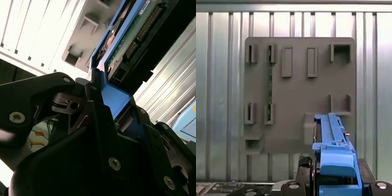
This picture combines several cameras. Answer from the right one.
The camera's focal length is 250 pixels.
Operator: Give me the depth of the disk at (332, 151).
1) 0.257 metres
2) 0.136 metres
Robot: 2
Operator: To pick up the flat grey plastic fixture plate at (299, 72), how wide is it across?
1) 0.694 metres
2) 0.376 metres
3) 0.204 metres
Robot: 3
